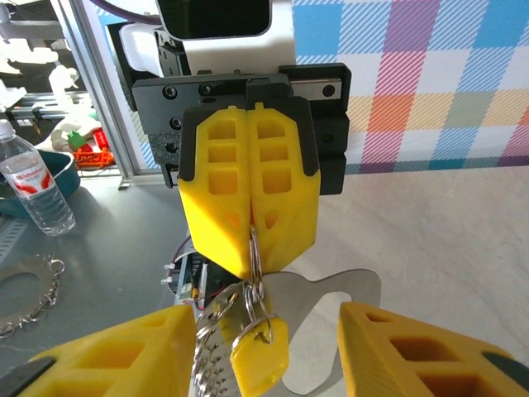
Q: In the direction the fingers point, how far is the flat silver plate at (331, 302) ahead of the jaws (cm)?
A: 31.6 cm
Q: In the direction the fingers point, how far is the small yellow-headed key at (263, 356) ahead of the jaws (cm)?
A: 1.0 cm
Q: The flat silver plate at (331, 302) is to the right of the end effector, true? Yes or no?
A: yes
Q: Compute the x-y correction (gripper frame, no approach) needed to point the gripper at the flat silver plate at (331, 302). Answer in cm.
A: right 10.7 cm and down 29.4 cm
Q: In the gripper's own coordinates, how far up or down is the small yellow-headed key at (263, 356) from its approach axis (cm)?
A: down 2.7 cm
